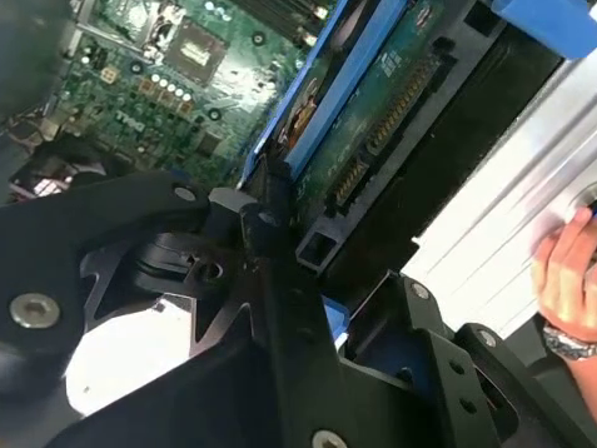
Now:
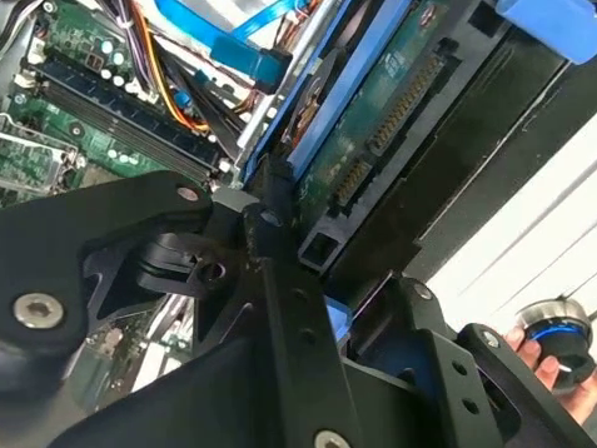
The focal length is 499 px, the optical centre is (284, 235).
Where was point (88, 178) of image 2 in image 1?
[180, 33]
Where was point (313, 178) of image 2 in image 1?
moved
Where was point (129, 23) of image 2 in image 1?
out of view
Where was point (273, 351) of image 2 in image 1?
on the gripper
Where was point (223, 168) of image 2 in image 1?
[320, 17]
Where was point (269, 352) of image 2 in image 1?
on the gripper
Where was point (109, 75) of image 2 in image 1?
out of view
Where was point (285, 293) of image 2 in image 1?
on the gripper
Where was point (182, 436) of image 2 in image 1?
on the gripper
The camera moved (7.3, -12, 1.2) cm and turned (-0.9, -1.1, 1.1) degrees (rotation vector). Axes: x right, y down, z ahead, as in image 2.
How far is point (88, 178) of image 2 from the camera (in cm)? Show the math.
Same point in image 1: (180, 33)
Lens distortion: small
Without the rotation = (180, 33) rotated by (0.9, 1.1, -1.1) degrees = (185, 27)
Parallax in y = 27 - 178 = -151 px
Pixels from centre = 27 - 235 = -208 px
Depth = (focal length * move down - pixels from centre * move ahead) / parallax = (499 * (-12) - (-208) * 1.2) / (-151) = (-5988 - (-249.6)) / (-151) = -5738.4 / (-151) = 38.0 cm
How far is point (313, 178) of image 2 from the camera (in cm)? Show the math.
Same point in image 1: it moved, so can't triangulate
Depth by eye: about 13.7 cm
